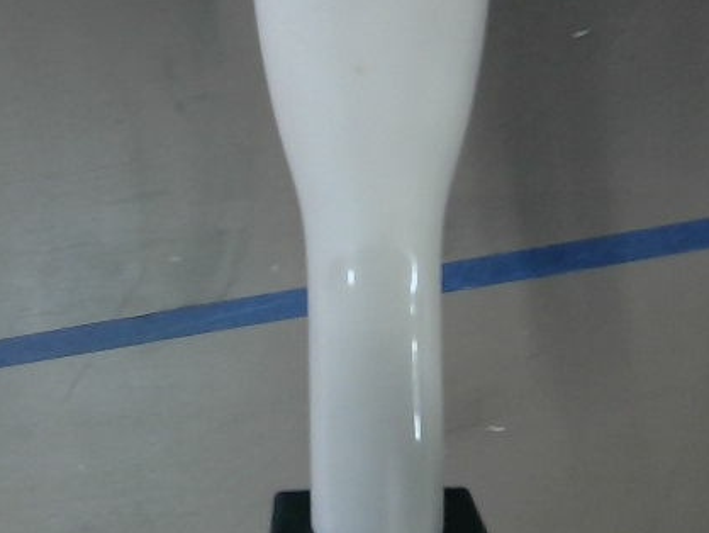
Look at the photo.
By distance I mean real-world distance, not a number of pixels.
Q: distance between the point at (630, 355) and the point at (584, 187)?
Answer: I'd say 2.3 inches.
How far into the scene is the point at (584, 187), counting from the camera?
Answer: 9.5 inches, roughly.
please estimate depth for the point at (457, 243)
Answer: Roughly 9.7 inches.
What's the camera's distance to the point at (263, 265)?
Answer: About 9.7 inches.
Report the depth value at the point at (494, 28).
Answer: It's about 8.9 inches away.
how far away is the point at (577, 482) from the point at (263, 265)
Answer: Somewhere around 5.2 inches.
